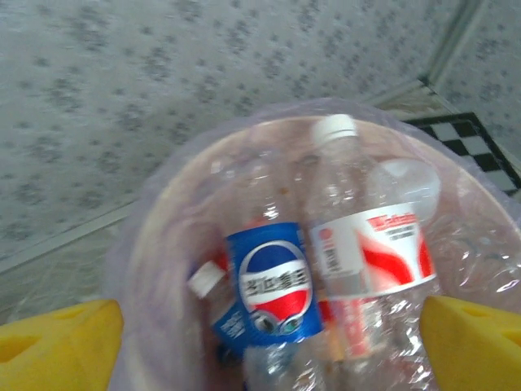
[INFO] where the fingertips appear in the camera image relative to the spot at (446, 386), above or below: above
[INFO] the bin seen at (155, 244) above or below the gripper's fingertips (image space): above
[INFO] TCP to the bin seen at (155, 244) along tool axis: 4.3 inches
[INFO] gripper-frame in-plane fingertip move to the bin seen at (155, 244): left by 3.0 inches, then down by 1.9 inches
